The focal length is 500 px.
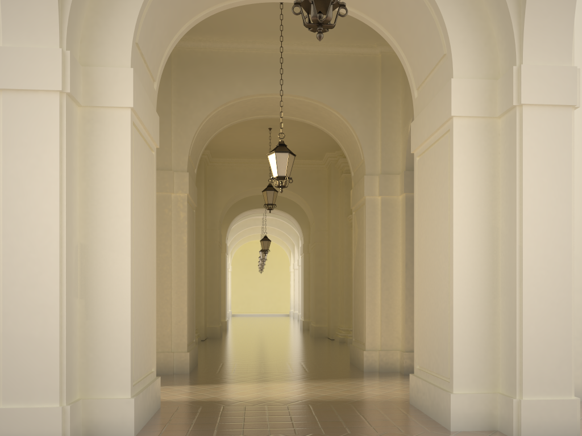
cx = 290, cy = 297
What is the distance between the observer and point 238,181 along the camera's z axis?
725 inches

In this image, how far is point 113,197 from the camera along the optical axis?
540 cm

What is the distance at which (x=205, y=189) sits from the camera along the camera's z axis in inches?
701

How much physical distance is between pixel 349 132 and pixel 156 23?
5.32m

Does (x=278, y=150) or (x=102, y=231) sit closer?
(x=102, y=231)

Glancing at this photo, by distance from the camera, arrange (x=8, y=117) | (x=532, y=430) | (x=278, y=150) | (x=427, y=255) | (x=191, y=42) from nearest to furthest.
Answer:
(x=8, y=117) < (x=532, y=430) < (x=427, y=255) < (x=278, y=150) < (x=191, y=42)

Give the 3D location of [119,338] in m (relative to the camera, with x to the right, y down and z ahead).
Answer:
(-1.86, 0.44, 5.40)

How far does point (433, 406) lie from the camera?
614 centimetres

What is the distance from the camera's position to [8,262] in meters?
4.94

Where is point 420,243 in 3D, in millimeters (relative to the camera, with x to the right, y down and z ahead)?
(1766, -739, 6798)

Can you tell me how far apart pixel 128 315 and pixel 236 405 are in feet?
7.42

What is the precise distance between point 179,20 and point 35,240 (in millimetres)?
3556

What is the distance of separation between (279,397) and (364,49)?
721cm

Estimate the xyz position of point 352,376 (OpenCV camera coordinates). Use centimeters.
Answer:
(116, 151, 948)

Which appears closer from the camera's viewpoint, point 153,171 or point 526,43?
point 526,43

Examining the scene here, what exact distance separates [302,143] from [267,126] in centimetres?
196

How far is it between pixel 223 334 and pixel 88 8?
1579 cm

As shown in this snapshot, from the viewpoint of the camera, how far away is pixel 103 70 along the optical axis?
17.6 ft

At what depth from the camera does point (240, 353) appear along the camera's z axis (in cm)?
1329

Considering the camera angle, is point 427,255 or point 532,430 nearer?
point 532,430

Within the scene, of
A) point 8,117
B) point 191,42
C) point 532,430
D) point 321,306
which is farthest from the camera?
point 321,306

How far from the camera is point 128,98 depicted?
17.6 feet

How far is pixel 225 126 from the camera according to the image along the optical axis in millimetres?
11233
